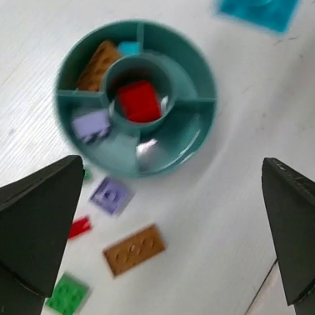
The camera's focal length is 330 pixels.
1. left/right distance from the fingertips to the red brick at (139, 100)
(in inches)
1.4 in to the left
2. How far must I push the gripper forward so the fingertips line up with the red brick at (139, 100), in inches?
About 5.4 in
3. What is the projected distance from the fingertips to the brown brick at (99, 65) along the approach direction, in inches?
About 7.0 in
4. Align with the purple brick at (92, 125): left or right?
Left
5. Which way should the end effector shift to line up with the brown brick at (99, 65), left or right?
Left
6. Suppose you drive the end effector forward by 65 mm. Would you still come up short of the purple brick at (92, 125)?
Yes
